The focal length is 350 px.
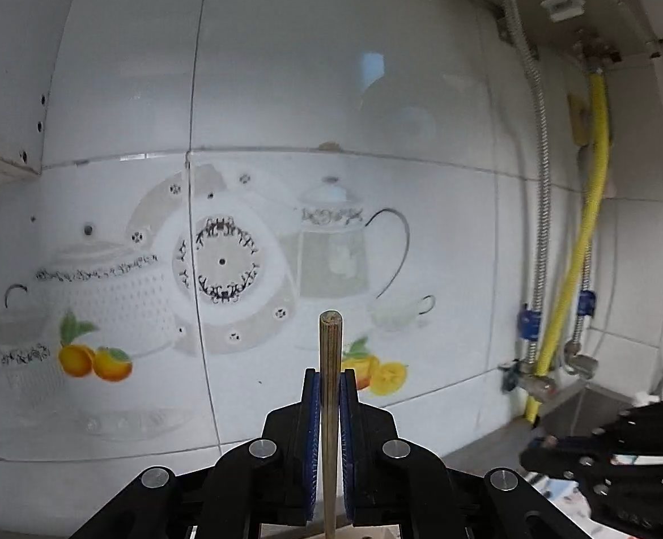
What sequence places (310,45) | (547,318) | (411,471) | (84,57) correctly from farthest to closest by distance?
1. (547,318)
2. (310,45)
3. (84,57)
4. (411,471)

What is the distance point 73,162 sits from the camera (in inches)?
7.92

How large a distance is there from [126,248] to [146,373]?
10.0 cm

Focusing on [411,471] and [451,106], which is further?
[451,106]

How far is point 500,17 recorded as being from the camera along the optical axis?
0.351 metres

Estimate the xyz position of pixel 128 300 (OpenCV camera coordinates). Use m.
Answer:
(-0.154, 0.021, 0.232)

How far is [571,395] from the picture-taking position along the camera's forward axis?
500 mm

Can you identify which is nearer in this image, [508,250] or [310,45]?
[310,45]

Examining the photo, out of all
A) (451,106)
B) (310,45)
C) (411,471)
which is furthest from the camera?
(451,106)

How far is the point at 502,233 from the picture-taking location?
1.266 feet

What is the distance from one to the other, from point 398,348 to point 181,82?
1.027 feet

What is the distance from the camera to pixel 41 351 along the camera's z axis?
0.202m

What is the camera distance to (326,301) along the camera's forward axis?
30.1cm

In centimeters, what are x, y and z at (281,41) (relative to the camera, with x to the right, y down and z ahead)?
(-4.3, -19.9, 25.5)

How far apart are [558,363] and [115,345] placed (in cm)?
58.5

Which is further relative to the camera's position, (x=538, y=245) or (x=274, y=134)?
(x=538, y=245)

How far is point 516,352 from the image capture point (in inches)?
16.78

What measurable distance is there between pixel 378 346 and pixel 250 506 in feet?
0.913

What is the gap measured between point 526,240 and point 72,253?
1.613 ft

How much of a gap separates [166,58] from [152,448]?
32.8 cm

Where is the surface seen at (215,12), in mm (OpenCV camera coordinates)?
(-98, -222, 227)

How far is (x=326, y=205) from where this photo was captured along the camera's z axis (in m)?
0.290

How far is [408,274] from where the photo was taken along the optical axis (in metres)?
0.333
